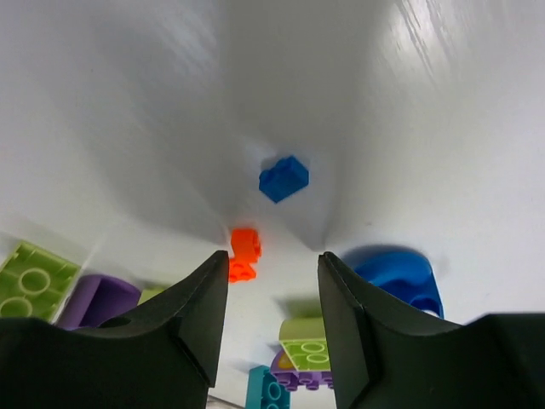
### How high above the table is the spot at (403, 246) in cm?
roughly 0.0cm

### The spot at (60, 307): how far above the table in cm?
roughly 2.1cm

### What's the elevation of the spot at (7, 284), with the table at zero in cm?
roughly 2.0cm

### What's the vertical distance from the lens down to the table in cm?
roughly 9.4cm

